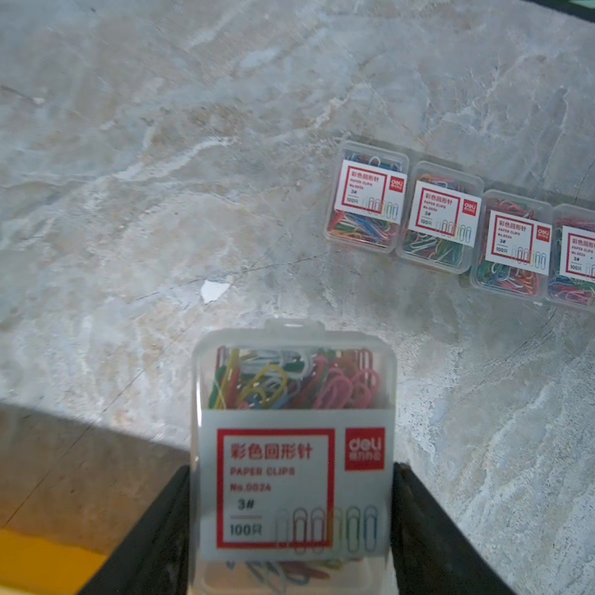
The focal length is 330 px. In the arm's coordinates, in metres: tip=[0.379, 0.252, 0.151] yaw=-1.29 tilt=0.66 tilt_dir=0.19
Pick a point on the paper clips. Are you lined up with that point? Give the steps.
Paper clips: pixel (443, 217)
Spot straight below the gripper: (288, 485)
Gap right in the image ≈ 0.117 m
Gap up in the image ≈ 0.129 m
Image right, in the arm's axes = (cos(yaw), sin(yaw)) = (cos(-1.29), sin(-1.29)) = (0.277, -0.961)
Image up, in the arm's axes = (-sin(yaw), cos(yaw)) = (0.961, 0.277)
Move = gap right · image right + gap up · image up = 0.117 · (0.277, -0.961) + 0.129 · (0.961, 0.277) = (0.156, -0.077) m
Goal = tip + move = (0.379, 0.252) + (0.156, -0.077) = (0.535, 0.175) m
Length of the move = √(0.156² + (-0.077)²) = 0.174 m
Lined up (within 0.02 m)? 0.174 ≥ 0.02, so no
